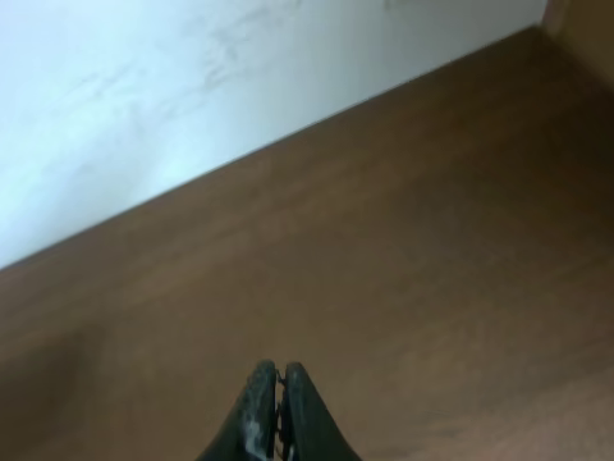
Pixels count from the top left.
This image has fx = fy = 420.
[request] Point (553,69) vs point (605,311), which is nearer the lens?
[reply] Point (605,311).
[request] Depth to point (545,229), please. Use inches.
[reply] Approximately 18.6 inches.
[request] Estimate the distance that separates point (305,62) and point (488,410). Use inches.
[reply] Approximately 17.0 inches.
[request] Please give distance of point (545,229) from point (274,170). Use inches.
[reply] Approximately 13.3 inches.
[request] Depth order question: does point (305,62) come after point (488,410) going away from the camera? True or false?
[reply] True.
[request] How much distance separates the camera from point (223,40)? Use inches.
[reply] Approximately 17.6 inches.
